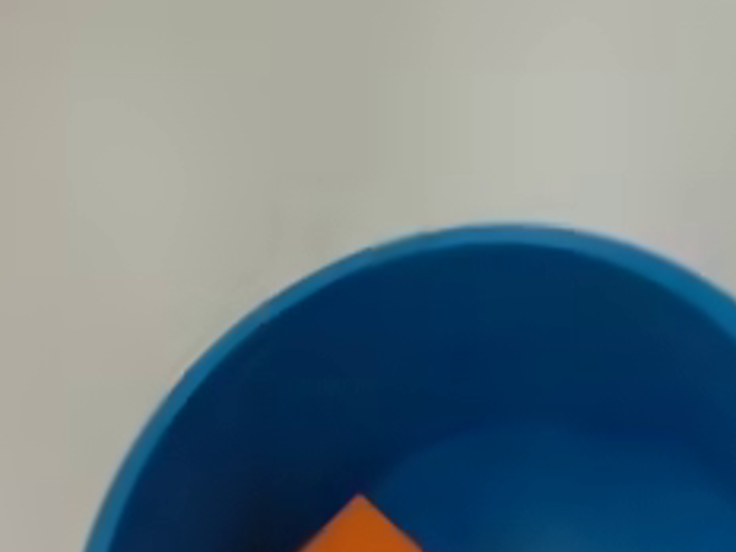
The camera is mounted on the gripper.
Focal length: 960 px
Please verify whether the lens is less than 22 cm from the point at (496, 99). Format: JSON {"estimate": false}
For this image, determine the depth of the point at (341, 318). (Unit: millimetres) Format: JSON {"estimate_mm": 246}
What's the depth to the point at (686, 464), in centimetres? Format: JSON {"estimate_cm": 25.7}
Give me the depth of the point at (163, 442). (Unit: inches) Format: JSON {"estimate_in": 9.0}
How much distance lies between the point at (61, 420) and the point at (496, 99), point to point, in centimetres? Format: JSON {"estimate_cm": 22.1}
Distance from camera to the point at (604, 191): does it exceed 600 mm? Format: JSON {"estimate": false}
